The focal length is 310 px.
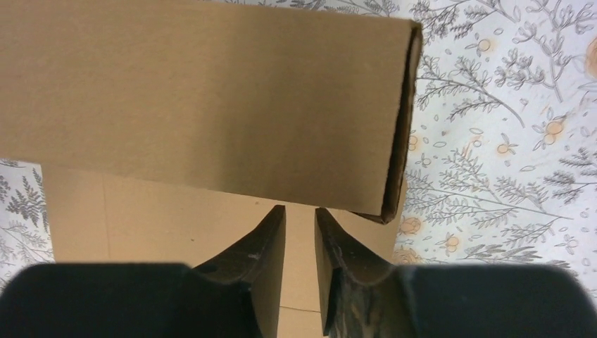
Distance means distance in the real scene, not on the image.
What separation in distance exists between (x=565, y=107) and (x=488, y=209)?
0.105 meters

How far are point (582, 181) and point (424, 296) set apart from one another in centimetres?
33.2

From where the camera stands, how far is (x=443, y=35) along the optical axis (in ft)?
0.813

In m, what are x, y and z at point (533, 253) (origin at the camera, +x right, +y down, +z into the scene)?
(0.222, 0.078, 0.289)

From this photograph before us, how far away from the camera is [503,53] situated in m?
0.246

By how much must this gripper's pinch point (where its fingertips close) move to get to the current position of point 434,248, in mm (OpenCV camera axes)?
(132, 57, 150)

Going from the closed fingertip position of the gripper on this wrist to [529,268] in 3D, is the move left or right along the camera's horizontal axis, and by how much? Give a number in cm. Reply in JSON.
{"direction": "right", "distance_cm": 2.5}

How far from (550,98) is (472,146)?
2.77 inches

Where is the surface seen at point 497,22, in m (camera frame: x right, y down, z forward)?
(0.157, -0.120, 0.241)

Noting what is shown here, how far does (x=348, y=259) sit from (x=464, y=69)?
9.44 inches

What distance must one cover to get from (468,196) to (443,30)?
5.80 inches

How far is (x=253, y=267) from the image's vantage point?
7.2cm

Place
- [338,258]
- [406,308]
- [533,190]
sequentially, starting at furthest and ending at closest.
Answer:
1. [533,190]
2. [338,258]
3. [406,308]

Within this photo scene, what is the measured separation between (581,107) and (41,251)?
0.573 meters

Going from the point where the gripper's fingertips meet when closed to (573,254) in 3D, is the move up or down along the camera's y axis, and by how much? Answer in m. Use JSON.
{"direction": "down", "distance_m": 0.059}

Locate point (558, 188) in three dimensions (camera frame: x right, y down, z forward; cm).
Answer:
(23.0, 1.4, 26.9)

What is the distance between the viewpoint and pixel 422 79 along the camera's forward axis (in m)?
0.258

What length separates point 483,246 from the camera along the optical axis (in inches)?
11.52

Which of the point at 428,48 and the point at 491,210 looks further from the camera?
the point at 491,210

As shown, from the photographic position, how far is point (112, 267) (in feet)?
0.112

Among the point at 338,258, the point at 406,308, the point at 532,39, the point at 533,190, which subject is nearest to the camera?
the point at 406,308

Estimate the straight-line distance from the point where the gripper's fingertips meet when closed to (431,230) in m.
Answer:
0.197

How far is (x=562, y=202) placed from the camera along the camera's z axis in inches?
10.72

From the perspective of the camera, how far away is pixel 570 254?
28.5 centimetres

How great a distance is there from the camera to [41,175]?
0.330 m

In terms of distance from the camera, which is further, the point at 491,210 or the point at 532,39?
the point at 491,210

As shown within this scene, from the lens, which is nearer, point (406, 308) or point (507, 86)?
point (406, 308)
